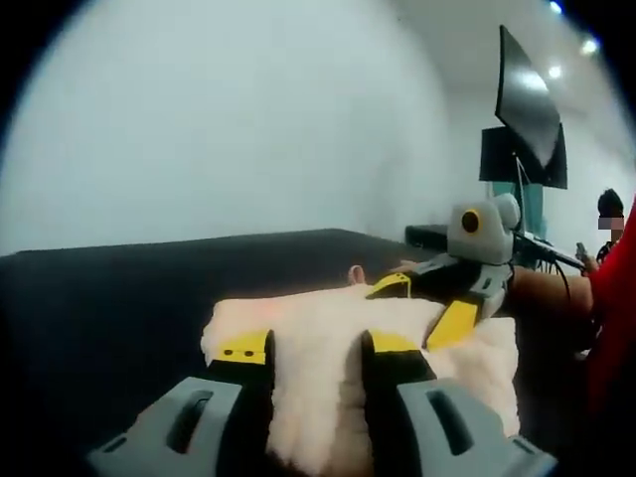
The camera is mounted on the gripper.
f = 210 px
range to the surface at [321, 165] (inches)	25.0
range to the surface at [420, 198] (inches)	48.3
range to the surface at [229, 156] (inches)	16.6
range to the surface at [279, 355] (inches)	4.1
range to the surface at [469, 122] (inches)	56.1
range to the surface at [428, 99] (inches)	41.6
